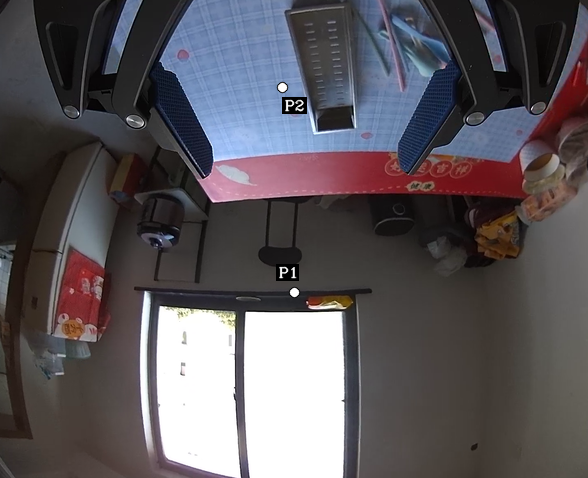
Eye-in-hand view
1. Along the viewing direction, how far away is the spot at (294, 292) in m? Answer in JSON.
{"estimate_m": 1.39}
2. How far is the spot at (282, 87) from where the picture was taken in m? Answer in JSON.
{"estimate_m": 0.44}
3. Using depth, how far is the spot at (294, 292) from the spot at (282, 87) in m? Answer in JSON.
{"estimate_m": 1.13}
